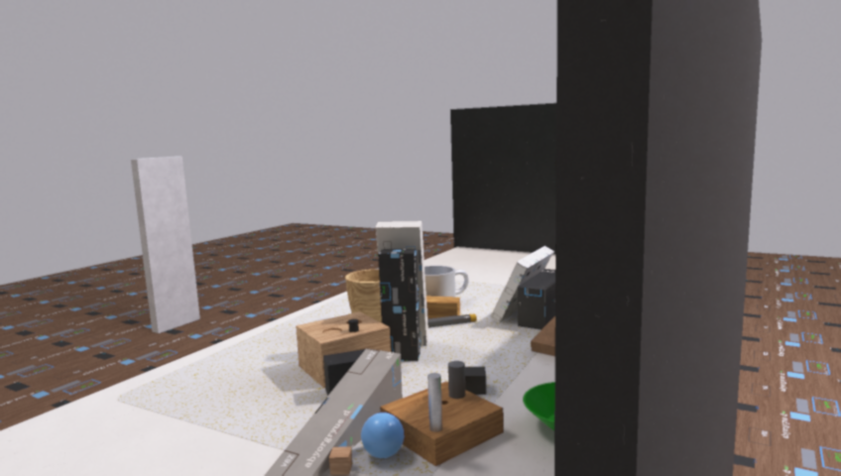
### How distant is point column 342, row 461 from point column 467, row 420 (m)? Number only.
0.130

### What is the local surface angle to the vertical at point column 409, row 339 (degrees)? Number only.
0

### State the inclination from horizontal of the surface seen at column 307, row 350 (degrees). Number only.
90

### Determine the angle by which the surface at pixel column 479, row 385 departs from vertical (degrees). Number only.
0

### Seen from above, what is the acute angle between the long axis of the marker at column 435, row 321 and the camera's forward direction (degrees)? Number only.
75

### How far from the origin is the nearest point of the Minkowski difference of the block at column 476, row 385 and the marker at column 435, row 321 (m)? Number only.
0.219

